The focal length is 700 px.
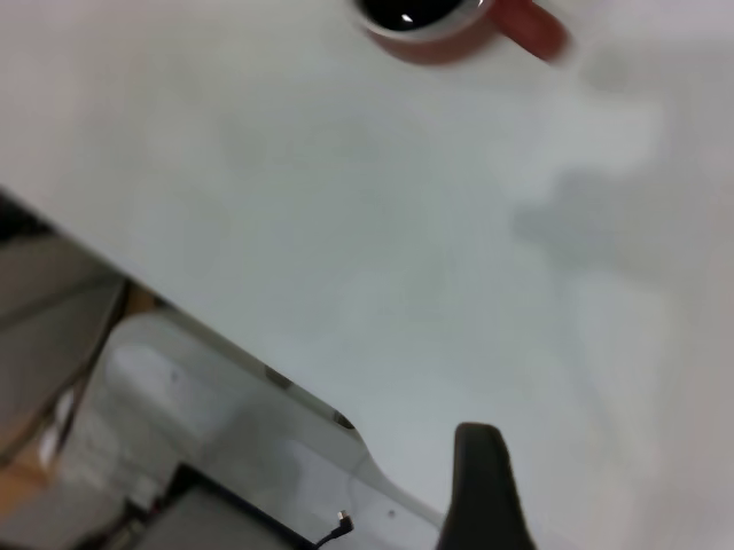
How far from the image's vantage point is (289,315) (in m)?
0.494

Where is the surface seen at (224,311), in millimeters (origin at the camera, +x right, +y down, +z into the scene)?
(-99, 22, 507)

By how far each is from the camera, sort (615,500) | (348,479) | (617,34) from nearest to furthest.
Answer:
(617,34) < (615,500) < (348,479)

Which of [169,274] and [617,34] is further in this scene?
[169,274]

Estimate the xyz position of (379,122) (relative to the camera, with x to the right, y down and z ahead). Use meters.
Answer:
(0.012, -0.102, 0.448)

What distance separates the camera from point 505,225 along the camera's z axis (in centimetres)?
43.8

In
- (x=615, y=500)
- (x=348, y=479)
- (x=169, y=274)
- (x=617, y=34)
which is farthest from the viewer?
(x=348, y=479)

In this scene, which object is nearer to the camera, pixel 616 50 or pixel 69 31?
pixel 616 50

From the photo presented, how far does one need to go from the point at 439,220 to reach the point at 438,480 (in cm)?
18.2

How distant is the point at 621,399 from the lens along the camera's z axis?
44.1cm

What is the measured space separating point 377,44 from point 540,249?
164mm

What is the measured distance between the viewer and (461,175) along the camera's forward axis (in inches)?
17.32

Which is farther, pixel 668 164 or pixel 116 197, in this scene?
pixel 116 197

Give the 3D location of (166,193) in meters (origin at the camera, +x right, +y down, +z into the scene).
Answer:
(-0.139, -0.063, 0.501)

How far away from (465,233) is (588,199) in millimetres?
77

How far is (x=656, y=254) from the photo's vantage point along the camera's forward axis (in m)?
0.417

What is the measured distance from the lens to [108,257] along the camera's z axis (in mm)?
526

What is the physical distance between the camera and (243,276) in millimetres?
497

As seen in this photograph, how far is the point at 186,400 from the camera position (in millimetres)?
868

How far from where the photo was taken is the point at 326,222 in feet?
1.548

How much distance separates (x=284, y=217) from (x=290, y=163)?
0.121 feet

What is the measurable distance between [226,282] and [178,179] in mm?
80

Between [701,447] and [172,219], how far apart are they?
1.251ft
